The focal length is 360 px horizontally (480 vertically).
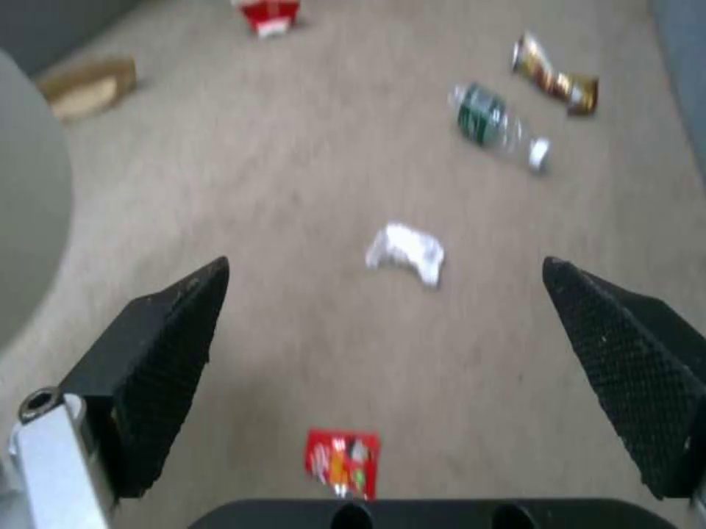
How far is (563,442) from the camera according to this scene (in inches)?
13.83

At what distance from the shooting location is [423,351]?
1.362 feet

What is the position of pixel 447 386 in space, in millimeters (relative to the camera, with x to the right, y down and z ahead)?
(102, 99, 392)

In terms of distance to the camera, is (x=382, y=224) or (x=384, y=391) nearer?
(x=384, y=391)

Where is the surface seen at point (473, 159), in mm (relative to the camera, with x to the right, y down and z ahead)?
(189, -125, 566)

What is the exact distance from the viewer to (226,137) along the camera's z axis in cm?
66.4

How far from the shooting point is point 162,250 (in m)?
0.522

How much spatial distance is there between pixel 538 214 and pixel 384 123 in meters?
0.281

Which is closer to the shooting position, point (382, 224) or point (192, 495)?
point (192, 495)

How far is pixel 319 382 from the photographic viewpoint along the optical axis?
0.408 metres

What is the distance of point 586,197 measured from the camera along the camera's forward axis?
0.506 m

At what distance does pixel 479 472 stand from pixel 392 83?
0.561 metres

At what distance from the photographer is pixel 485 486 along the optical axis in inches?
13.32

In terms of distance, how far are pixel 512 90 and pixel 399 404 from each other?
525 millimetres

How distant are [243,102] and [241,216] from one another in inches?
10.38

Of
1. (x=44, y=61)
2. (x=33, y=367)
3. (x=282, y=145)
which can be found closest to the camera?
(x=33, y=367)

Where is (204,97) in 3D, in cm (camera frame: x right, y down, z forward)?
(-30.9, -26.2, 74.3)

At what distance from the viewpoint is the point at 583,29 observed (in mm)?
795

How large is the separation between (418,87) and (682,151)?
428 millimetres

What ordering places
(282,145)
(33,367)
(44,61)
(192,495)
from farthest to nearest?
(44,61) > (282,145) > (33,367) > (192,495)

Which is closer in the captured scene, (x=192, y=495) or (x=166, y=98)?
(x=192, y=495)

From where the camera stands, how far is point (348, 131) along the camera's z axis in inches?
24.92

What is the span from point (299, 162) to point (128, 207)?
11.06 inches
